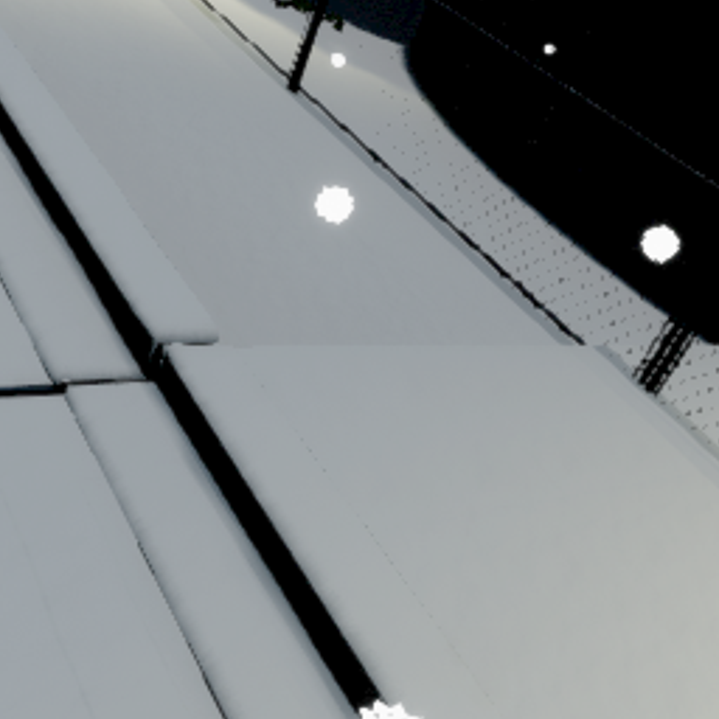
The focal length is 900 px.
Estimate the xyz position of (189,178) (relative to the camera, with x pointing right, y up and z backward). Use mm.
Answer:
(-1226, 1338, -6776)

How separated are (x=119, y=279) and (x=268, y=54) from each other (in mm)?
6164

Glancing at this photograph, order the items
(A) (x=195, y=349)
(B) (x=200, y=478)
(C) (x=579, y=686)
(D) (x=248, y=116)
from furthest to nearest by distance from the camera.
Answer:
(D) (x=248, y=116)
(A) (x=195, y=349)
(B) (x=200, y=478)
(C) (x=579, y=686)

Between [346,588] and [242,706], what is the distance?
54cm

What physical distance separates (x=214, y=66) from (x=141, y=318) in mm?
5185

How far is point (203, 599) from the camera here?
325 cm

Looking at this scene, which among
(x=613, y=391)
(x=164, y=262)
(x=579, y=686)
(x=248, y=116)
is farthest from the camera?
(x=248, y=116)

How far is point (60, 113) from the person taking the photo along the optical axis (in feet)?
19.2

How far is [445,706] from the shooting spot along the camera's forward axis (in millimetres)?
2929

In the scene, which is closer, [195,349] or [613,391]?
[195,349]

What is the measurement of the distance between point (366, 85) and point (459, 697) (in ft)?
28.3

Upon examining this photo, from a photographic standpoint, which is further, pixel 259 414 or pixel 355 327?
pixel 355 327

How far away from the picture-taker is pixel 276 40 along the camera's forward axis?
34.7 feet

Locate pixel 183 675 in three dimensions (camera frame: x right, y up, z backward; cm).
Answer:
(-58, -106, -306)

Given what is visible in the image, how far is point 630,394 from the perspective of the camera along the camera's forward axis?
5651mm

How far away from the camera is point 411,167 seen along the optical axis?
8487 millimetres

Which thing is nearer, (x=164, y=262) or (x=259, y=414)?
(x=259, y=414)

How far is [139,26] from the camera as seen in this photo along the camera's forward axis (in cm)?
897

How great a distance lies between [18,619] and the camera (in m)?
3.02

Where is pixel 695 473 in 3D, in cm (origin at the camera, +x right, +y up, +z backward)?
(196, -66, -507)

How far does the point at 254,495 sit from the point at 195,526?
250 millimetres

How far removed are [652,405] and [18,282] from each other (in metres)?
3.76

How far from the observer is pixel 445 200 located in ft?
26.3
